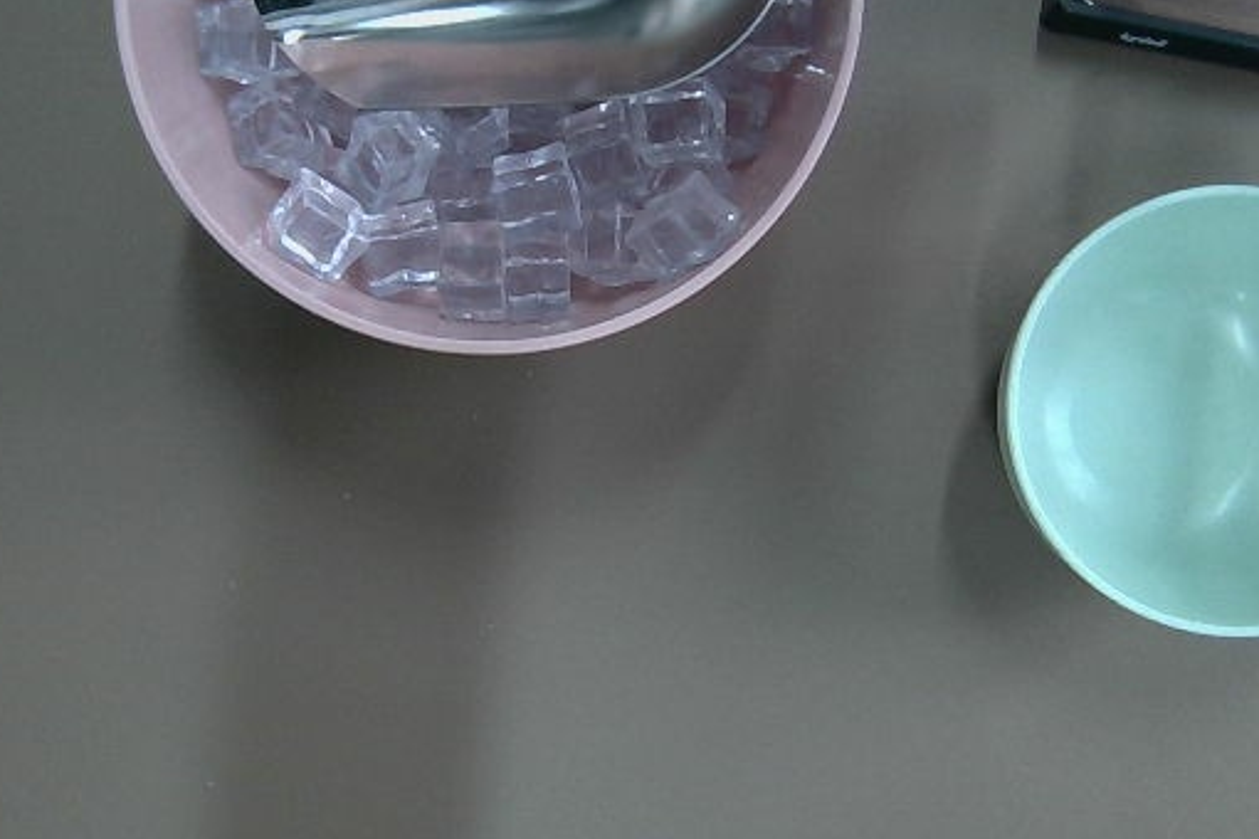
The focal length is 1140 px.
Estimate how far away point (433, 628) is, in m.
0.391
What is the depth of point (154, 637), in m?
0.391
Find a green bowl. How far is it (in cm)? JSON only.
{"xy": [1196, 373], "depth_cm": 38.6}
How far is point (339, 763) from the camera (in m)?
0.389
